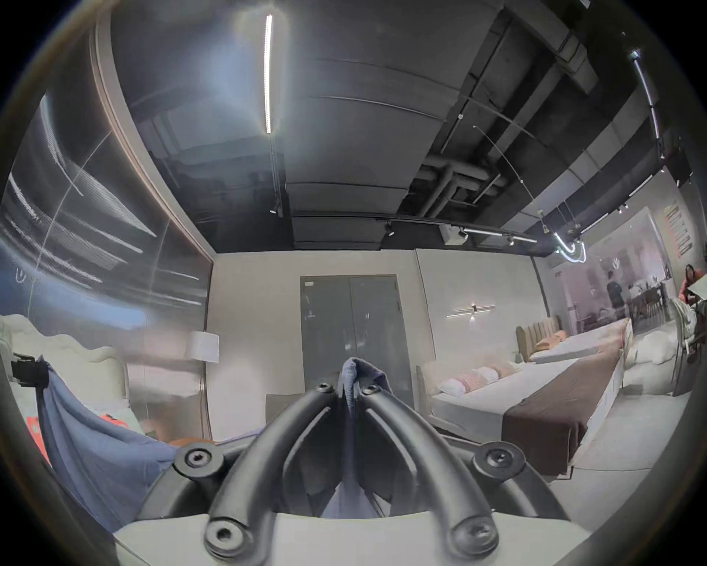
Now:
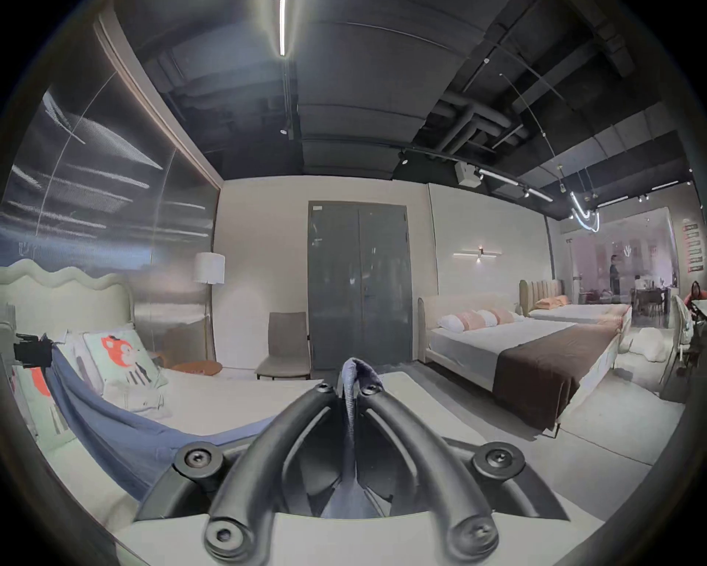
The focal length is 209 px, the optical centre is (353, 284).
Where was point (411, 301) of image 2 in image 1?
[409, 369]
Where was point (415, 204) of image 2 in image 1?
[404, 271]
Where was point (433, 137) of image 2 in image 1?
[417, 200]
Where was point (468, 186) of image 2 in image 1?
[454, 245]
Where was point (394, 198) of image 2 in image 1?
[383, 268]
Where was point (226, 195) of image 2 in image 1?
[219, 268]
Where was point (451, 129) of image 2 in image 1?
[433, 191]
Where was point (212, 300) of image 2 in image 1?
[206, 373]
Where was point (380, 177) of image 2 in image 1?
[369, 248]
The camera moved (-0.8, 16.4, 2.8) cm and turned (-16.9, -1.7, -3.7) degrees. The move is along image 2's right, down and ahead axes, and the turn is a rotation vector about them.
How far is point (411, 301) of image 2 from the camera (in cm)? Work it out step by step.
Match in image 1: (409, 369)
Lens distortion: small
Without the rotation = (409, 369) rotated by (16.9, 1.7, 3.7) degrees = (408, 307)
Disparity in y = 307 - 301 = 6 px, too small to triangulate
Depth by eye ≈ 290.2 cm
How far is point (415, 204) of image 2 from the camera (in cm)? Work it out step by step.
Match in image 1: (404, 271)
Lens distortion: small
Without the rotation = (404, 271) rotated by (16.9, 1.7, 3.7) degrees = (417, 210)
Disparity in y = 210 - 204 = 6 px, too small to triangulate
Depth by eye ≈ 300.3 cm
